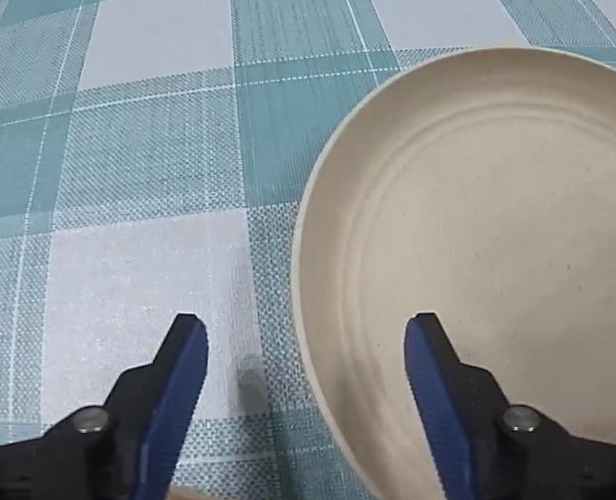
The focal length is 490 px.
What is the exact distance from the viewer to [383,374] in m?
0.140

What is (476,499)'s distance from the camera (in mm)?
67

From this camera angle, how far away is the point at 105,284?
0.159 metres

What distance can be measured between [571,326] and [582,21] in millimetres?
189

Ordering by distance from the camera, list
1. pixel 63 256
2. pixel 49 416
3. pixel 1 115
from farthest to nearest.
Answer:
pixel 1 115 → pixel 63 256 → pixel 49 416

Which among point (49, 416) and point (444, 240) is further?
point (444, 240)

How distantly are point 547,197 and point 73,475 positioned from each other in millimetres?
178

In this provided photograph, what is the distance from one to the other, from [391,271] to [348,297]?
18mm

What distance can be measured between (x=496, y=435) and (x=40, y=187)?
0.182 meters

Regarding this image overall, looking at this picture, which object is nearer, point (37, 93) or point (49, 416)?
point (49, 416)

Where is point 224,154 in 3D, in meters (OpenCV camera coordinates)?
(-0.032, -0.036, 0.184)

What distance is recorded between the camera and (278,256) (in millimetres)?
164

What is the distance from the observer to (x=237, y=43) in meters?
0.213

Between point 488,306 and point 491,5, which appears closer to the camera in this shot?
point 488,306

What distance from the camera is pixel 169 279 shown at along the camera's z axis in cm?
16.0

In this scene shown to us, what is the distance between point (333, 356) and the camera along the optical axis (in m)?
0.132

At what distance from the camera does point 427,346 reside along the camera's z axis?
0.103 m

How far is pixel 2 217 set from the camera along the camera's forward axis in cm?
17.1

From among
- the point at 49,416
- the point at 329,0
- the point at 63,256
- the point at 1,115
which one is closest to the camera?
the point at 49,416

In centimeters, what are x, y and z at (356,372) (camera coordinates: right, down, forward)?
(1.4, 3.5, 13.6)

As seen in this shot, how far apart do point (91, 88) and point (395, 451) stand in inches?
7.66

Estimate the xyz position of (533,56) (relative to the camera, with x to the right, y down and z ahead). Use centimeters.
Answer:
(9.3, -7.7, 17.3)

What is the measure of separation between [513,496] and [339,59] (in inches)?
7.47
